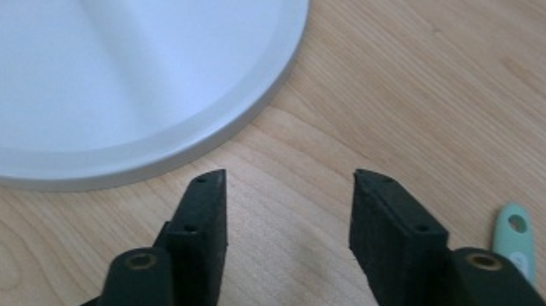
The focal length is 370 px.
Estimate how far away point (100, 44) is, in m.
0.160
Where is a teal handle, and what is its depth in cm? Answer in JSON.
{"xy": [513, 245], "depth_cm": 14.2}
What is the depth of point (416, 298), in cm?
7.4
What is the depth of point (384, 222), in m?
0.081
